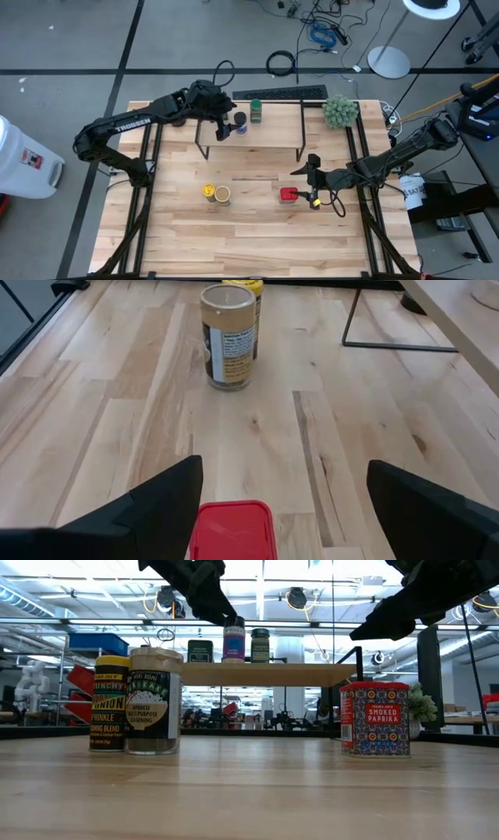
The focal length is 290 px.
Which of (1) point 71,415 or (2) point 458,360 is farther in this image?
(2) point 458,360

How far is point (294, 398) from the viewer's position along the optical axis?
36.6 cm

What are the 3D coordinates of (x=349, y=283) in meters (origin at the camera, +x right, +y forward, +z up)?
(0.210, 0.602, 0.285)

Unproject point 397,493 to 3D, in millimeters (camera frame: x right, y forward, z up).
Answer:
(44, 86, -22)

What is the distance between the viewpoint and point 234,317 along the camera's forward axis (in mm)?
295

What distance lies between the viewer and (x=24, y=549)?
36 mm

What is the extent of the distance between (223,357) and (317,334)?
21.3 centimetres

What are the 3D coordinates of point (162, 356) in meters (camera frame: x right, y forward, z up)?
(-0.122, 0.413, 0.088)

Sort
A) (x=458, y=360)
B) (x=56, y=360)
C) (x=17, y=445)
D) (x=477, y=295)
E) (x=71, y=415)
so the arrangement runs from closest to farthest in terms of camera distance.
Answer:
1. (x=477, y=295)
2. (x=17, y=445)
3. (x=71, y=415)
4. (x=56, y=360)
5. (x=458, y=360)

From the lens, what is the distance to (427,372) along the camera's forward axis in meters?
0.416

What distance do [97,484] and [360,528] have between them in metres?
0.243

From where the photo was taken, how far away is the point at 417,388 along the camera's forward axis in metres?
0.392

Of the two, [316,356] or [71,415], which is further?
[316,356]

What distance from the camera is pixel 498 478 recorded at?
29.6 centimetres

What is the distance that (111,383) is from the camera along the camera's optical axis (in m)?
0.371

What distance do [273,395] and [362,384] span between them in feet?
0.416

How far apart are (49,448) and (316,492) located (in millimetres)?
270

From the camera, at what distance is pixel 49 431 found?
315 mm

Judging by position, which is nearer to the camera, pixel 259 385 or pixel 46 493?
pixel 46 493

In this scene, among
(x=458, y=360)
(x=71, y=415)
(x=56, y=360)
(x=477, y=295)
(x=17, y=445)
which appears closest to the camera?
(x=477, y=295)

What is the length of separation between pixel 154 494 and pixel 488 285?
302mm

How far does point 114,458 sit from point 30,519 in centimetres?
8.1

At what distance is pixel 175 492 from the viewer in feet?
0.260
